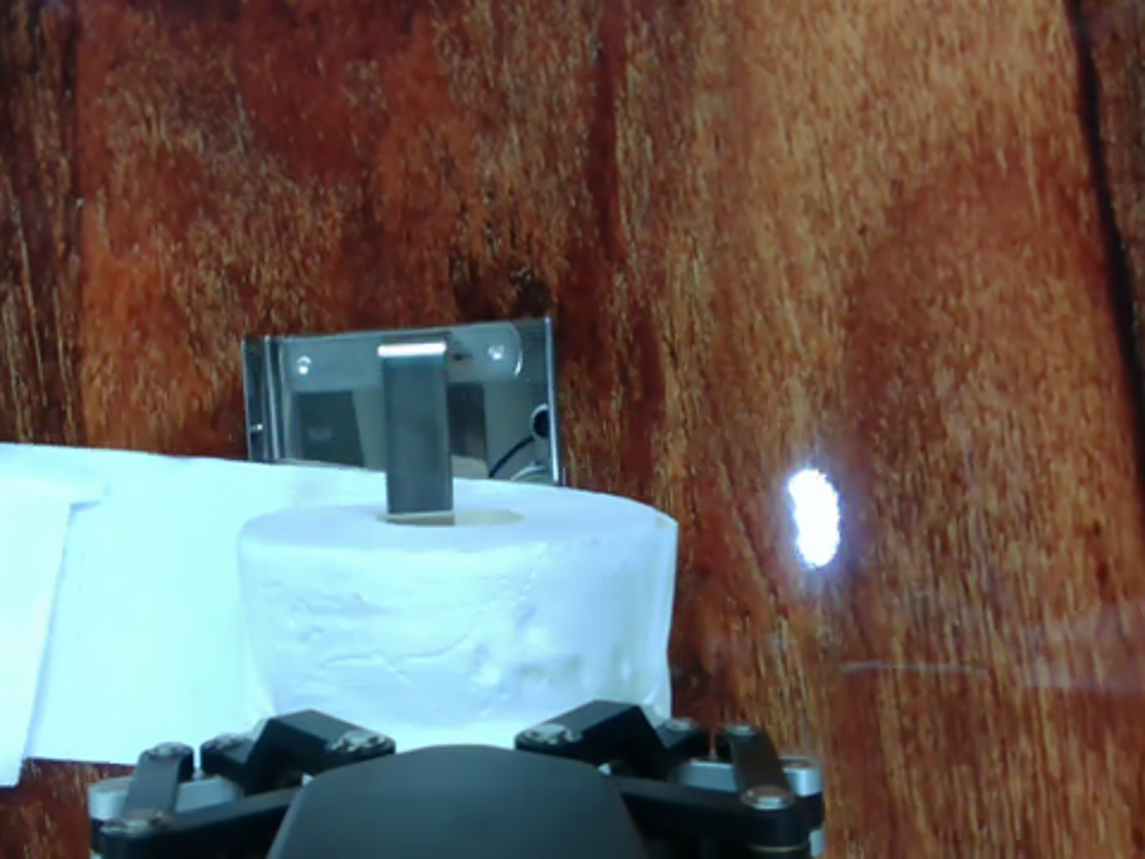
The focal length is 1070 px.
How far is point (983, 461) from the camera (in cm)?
36.1
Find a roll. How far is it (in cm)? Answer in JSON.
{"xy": [440, 631], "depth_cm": 21.9}
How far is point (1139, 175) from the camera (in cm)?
35.8
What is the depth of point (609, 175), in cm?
36.3
